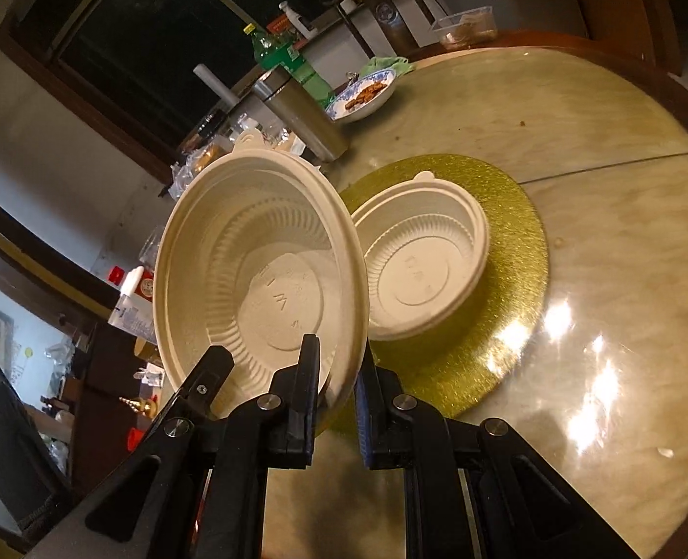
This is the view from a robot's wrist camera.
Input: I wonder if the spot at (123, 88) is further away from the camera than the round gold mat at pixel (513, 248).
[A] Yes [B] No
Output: A
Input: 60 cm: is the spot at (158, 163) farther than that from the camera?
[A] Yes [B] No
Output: A
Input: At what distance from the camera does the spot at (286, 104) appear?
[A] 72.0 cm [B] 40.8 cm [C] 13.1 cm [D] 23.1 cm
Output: B
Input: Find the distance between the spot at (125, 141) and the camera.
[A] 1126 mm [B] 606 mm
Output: A
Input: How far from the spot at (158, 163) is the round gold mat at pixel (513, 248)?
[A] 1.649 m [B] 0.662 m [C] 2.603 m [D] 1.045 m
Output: A
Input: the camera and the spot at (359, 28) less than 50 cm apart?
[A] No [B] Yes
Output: A
